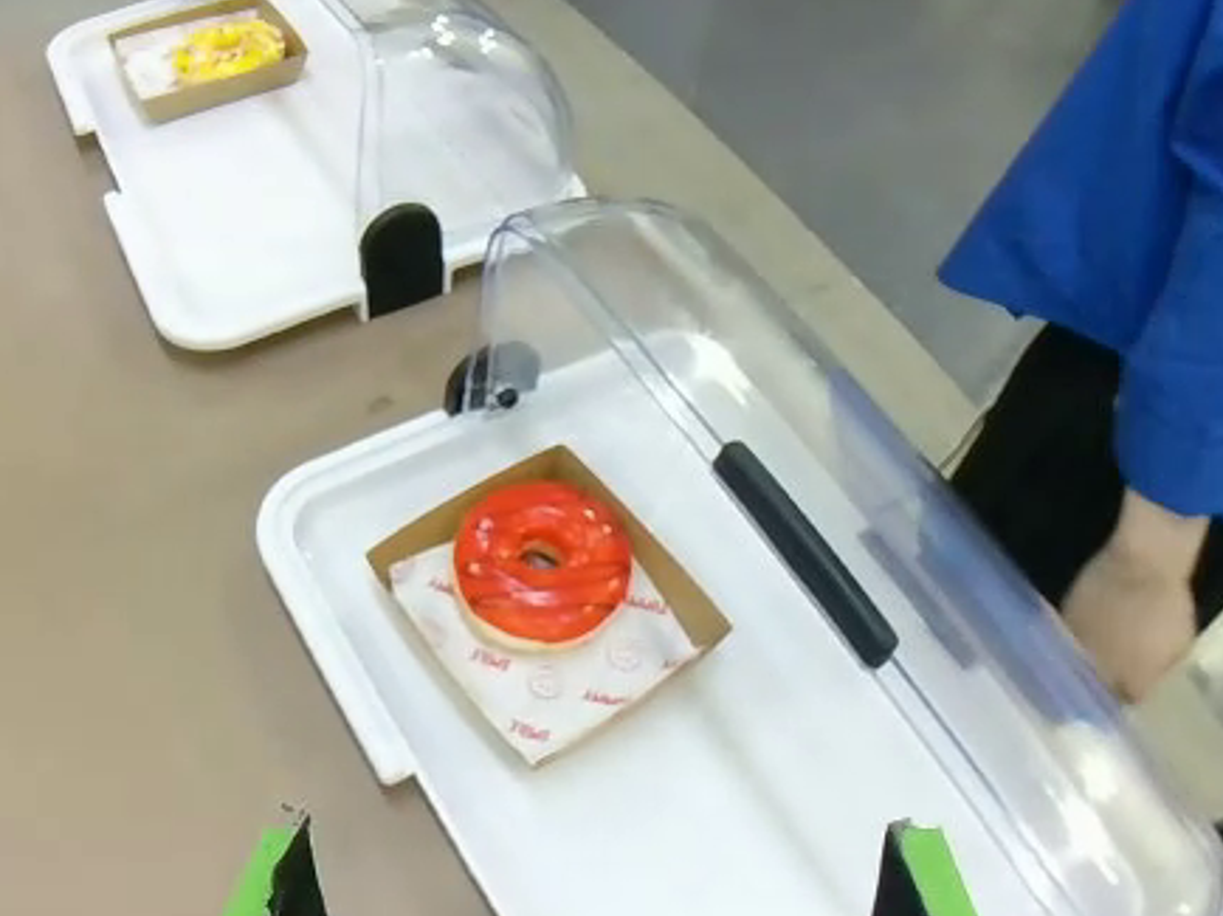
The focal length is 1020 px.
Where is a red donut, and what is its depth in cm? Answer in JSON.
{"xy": [542, 559], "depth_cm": 51.9}
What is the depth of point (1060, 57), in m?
2.814
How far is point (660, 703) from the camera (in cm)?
51.0
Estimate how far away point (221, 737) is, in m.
0.478
